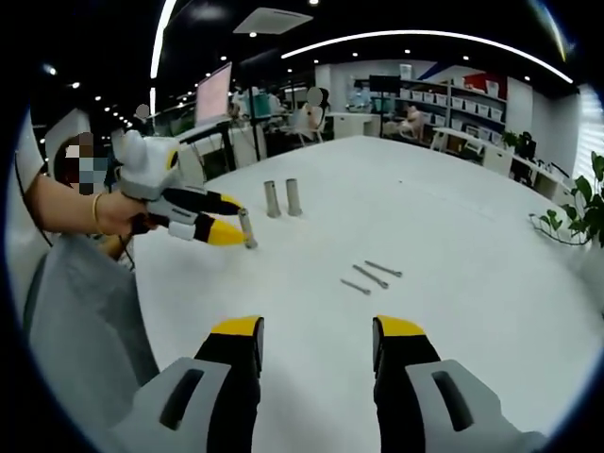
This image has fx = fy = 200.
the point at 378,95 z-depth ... 145.9 inches
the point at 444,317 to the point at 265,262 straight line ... 9.1 inches
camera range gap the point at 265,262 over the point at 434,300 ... 2.8 inches
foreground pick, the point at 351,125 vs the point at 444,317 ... The point at 444,317
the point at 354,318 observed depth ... 7.4 inches
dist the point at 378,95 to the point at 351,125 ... 65.7 inches
